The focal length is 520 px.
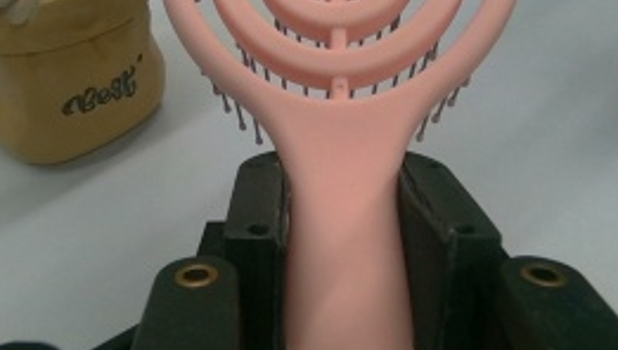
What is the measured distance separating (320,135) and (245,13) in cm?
2.5

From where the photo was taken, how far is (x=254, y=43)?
0.086 metres

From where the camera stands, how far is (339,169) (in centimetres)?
8.3

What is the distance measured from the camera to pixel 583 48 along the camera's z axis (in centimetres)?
32.1

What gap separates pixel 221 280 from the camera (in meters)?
0.065

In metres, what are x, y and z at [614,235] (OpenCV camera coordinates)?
(0.134, 0.026, 0.232)

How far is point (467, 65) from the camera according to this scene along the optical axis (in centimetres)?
8.6

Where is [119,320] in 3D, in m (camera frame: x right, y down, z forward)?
(-0.068, 0.052, 0.182)

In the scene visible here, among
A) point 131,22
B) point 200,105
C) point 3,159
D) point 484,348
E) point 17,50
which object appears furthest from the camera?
point 200,105

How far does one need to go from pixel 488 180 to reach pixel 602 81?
0.118 metres

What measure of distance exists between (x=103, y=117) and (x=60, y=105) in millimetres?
19

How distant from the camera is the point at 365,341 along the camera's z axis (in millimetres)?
76

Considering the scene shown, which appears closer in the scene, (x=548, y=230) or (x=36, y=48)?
(x=36, y=48)

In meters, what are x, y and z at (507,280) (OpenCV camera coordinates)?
(0.024, 0.013, 0.064)

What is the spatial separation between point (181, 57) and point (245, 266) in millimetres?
228

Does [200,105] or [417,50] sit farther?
[200,105]

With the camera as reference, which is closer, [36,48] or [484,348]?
[484,348]

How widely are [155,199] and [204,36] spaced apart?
5.58 inches

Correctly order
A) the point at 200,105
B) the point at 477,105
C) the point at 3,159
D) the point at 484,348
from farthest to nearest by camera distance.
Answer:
the point at 477,105 → the point at 200,105 → the point at 3,159 → the point at 484,348

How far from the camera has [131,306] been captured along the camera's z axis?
18.5 centimetres

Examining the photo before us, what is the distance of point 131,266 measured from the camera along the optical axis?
0.642ft

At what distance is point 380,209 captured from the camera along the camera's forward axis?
81 mm

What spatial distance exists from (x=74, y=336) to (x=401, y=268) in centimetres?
14.2
